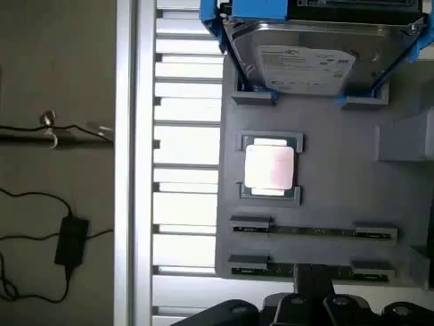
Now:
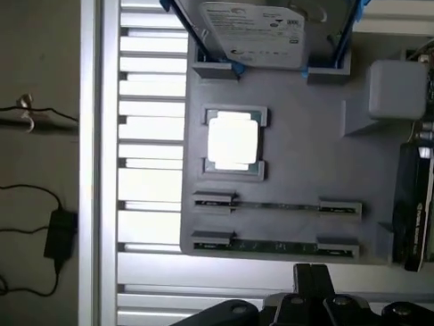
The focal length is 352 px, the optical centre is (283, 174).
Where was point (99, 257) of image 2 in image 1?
[133, 279]
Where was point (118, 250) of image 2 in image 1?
[152, 273]
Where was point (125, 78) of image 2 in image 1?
[159, 103]
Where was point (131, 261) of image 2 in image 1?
[166, 283]
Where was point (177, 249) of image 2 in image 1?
[212, 272]
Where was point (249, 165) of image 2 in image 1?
[285, 191]
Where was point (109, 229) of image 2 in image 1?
[144, 253]
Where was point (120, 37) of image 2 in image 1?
[155, 63]
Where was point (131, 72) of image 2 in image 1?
[165, 97]
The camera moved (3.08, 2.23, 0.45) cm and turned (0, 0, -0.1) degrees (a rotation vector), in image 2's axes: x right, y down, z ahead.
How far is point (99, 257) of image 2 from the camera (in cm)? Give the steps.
In image 1: (133, 279)
Lens distortion: small
Corrected for the turn = (133, 279) rotated by (0, 0, 0.1) degrees = (133, 279)
Disparity in x = 133 - 99 = 34 px
Pixels from centre = 133 - 283 = -150 px
Depth = (focal length * move right - pixels from centre * move ahead) / disparity = (352 * 3.08 - (-150) * 0.45) / 34 = (1084.16 - (-67.5)) / 34 = 1151.66 / 34 = 33.9 cm
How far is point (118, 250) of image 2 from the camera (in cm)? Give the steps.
In image 1: (152, 273)
Lens distortion: small
Corrected for the turn = (152, 273) rotated by (0, 0, 0.1) degrees = (152, 273)
Disparity in x = 152 - 118 = 34 px
Pixels from centre = 152 - 283 = -131 px
Depth = (focal length * move right - pixels from centre * move ahead) / disparity = (352 * 3.08 - (-131) * 0.45) / 34 = (1084.16 - (-58.95)) / 34 = 1143.11 / 34 = 33.6 cm
